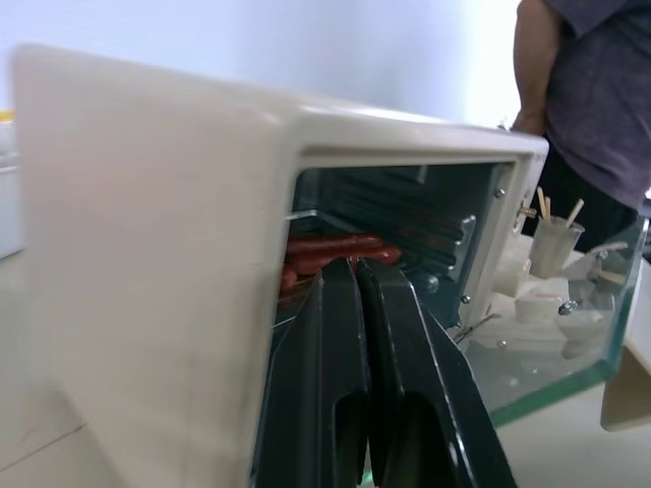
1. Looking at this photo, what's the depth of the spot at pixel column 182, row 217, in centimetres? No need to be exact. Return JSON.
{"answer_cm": 11}
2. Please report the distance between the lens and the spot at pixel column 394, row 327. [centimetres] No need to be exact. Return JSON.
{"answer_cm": 7}
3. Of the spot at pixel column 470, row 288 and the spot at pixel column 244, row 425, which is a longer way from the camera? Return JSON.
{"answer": "spot at pixel column 470, row 288"}
